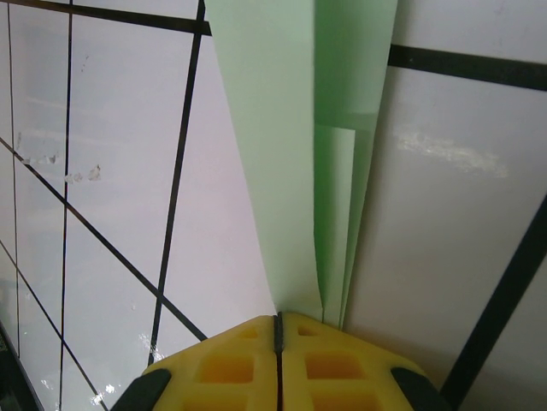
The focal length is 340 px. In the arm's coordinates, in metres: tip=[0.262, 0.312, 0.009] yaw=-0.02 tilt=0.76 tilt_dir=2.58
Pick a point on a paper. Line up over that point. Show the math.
Paper: pixel (291, 154)
Going straight down, the gripper lands at: (287, 329)
Gap right in the picture: about 0.008 m
Gap up in the picture: about 0.048 m
Picture right, in the arm's axes = (cos(yaw), sin(yaw)) = (cos(-0.02), sin(-0.02)) = (1.000, -0.020)
Picture up, in the arm's axes = (-sin(yaw), cos(yaw)) = (0.020, 1.000)
Move = gap right * picture right + gap up * picture up = 0.008 * (1.000, -0.020) + 0.048 * (0.020, 1.000) = (0.009, 0.048) m
Target = tip + move = (0.262, 0.312) + (0.009, 0.048) = (0.271, 0.360) m
Length of the move = sqrt(0.009^2 + 0.048^2) = 0.049 m
Lined up before moving (within 0.02 m)? 0.049 >= 0.02, so no
